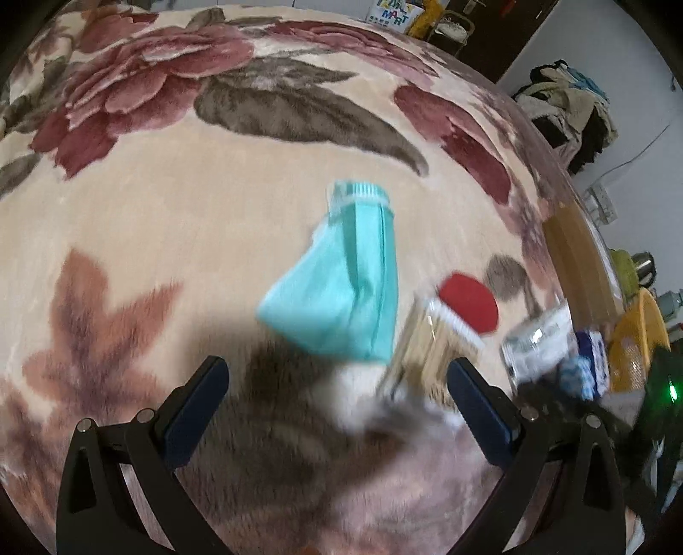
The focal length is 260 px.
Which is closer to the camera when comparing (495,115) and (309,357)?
(309,357)

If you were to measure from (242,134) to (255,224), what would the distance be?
123 mm

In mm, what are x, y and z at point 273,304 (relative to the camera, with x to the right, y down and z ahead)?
(-33, 9, 124)

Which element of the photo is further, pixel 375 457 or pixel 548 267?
pixel 548 267

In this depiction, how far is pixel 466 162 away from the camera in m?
0.270

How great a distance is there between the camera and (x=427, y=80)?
15.07 inches

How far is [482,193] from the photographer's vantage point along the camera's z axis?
9.91 inches

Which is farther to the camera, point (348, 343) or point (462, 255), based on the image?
point (462, 255)

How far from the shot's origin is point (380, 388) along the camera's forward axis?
0.487ft

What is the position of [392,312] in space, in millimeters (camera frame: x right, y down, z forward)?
(25, 13, 126)

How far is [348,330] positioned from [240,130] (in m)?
0.235

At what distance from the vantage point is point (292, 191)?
20.0 centimetres

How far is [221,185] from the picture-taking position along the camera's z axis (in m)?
0.191

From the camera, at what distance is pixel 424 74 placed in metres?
0.400

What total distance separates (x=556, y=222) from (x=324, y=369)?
0.388 metres

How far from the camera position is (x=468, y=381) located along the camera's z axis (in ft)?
0.293

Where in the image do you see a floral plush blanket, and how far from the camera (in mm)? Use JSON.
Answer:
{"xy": [171, 221], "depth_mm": 168}

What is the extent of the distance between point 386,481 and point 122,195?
311 mm
